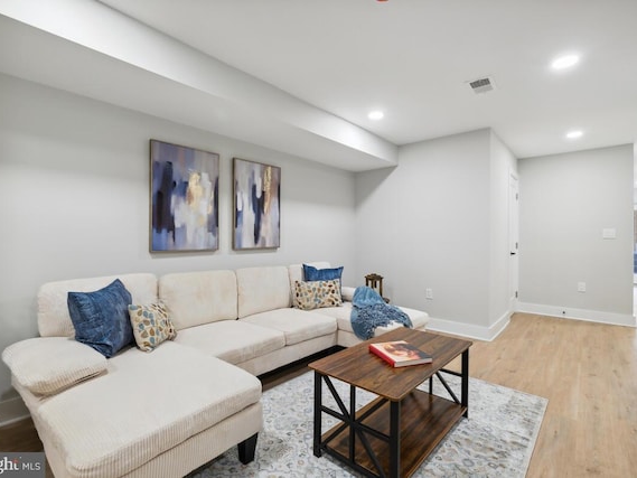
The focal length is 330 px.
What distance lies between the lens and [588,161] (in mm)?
4660

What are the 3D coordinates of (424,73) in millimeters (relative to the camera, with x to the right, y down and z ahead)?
(820, -1274, 2542)

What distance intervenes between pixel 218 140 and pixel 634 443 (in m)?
3.81

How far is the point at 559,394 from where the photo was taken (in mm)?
2512

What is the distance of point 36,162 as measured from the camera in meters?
2.25

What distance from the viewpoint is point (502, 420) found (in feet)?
7.01

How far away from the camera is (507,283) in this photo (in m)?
4.61

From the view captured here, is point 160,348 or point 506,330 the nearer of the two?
point 160,348

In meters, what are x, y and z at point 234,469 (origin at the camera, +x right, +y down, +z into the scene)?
(-0.43, 1.18, 1.71)

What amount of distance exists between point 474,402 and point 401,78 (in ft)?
8.21

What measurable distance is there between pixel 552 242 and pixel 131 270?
553 centimetres

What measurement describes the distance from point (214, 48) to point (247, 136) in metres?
1.08

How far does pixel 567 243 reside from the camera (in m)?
4.85

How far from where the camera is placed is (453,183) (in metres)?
4.03

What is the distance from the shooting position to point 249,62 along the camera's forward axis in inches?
95.1

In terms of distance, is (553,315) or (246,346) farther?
(553,315)

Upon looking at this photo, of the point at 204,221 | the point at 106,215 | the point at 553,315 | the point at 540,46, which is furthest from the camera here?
the point at 553,315

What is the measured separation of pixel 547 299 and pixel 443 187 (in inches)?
104

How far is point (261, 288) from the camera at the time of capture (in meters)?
3.26

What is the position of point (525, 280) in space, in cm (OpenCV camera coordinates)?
(329, 66, 521)

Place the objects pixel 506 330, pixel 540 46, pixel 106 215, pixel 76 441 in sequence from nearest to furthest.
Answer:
pixel 76 441
pixel 540 46
pixel 106 215
pixel 506 330

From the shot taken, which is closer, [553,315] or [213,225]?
[213,225]

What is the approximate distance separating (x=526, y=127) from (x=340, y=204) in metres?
2.42
